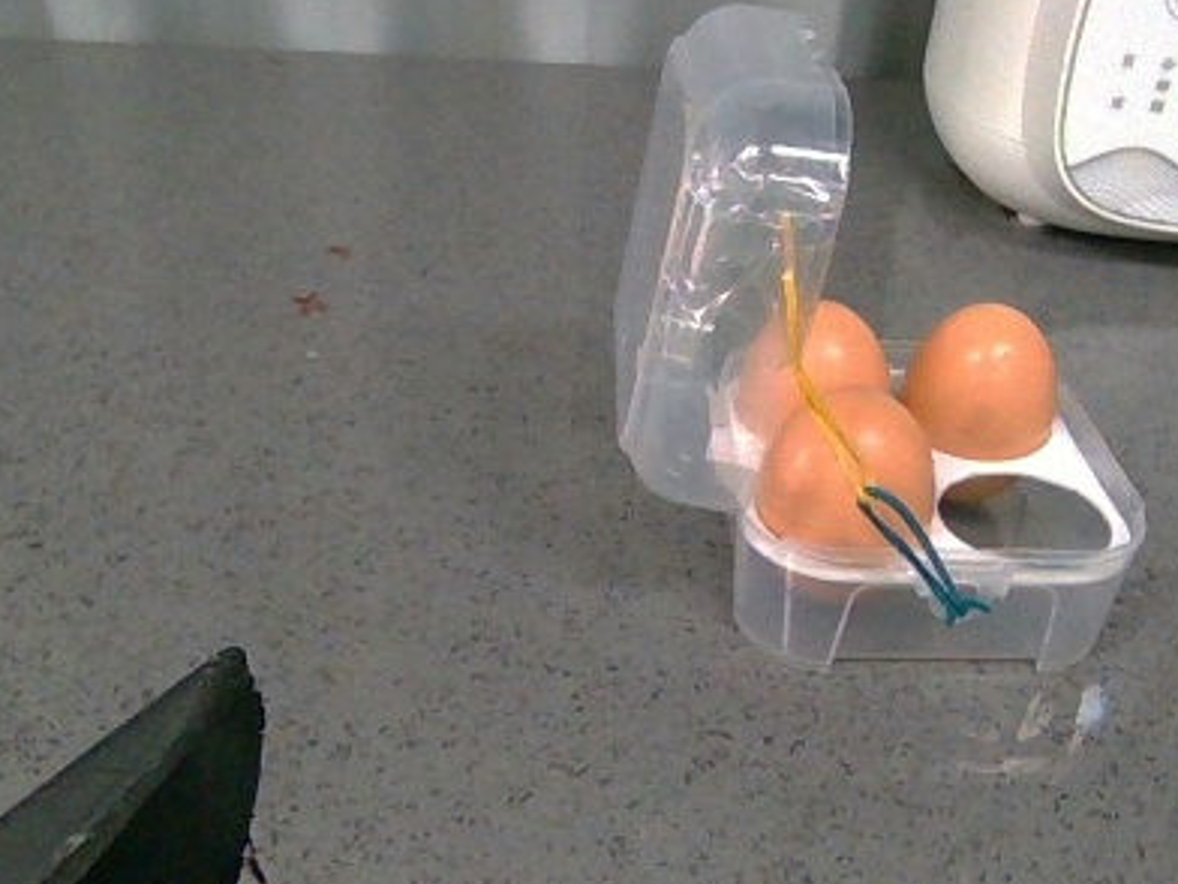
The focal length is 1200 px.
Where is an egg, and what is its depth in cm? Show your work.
Location: (981, 386)
Opposite edges: (906, 381), (1056, 381)
Apparent span = 1056 - 906 = 150 px
Real span ~ 3.9 cm
Depth = focal length * real span / apparent span = 1200 * 3.9 / 150 = 31.2 cm
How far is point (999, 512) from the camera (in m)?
0.297
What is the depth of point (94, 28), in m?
0.730
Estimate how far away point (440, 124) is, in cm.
65.3
